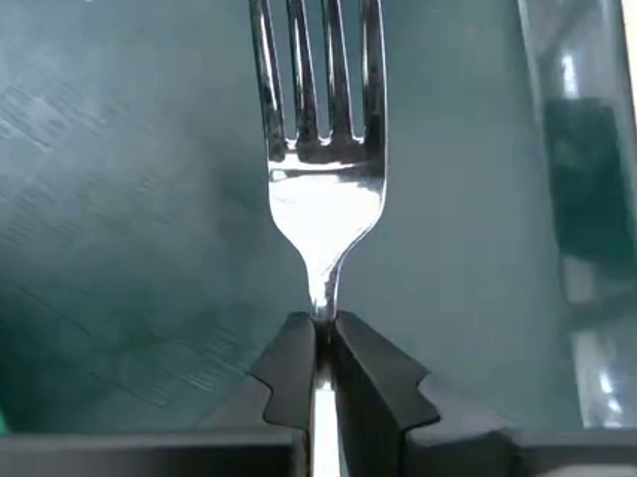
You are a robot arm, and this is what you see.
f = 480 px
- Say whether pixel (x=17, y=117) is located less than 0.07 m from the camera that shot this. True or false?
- false
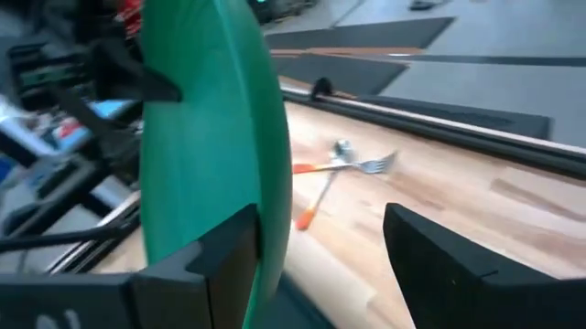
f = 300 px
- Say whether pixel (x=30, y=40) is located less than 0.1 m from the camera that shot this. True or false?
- false
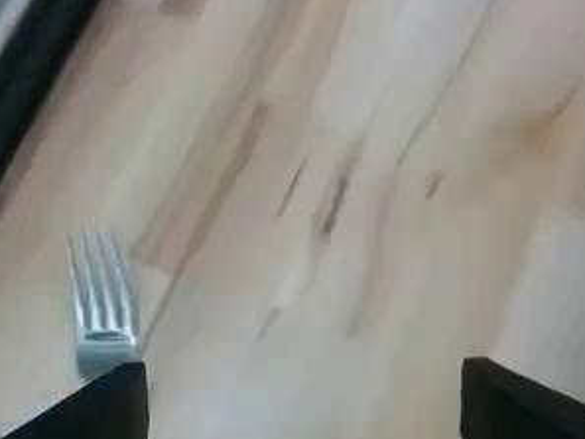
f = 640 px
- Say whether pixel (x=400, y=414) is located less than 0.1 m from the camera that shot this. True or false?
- false
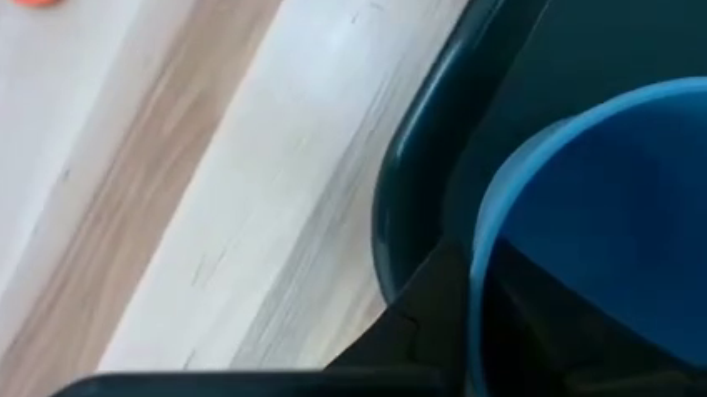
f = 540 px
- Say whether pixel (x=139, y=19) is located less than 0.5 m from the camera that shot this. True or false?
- true
